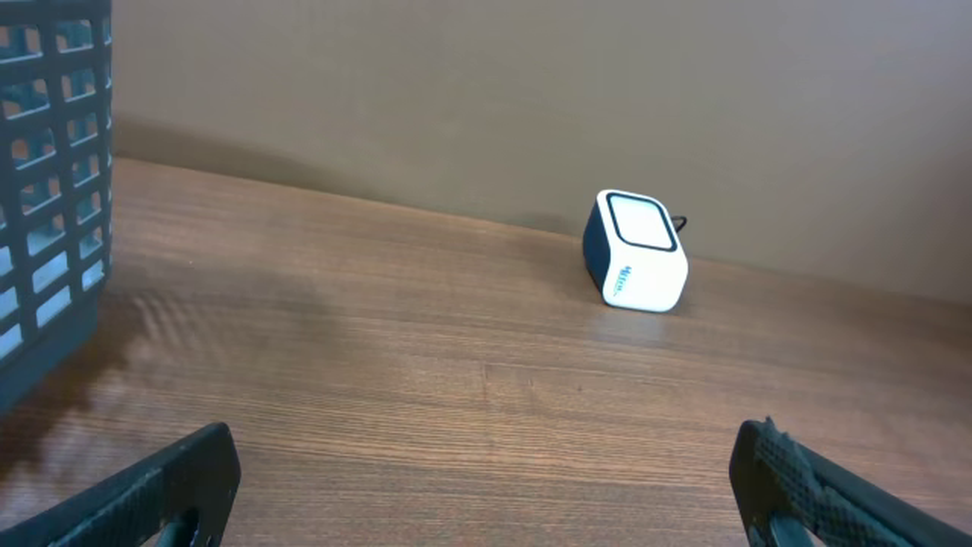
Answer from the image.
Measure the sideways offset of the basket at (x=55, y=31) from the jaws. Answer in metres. Roughly 0.192 m left.
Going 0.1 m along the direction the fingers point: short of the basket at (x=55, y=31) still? Yep.
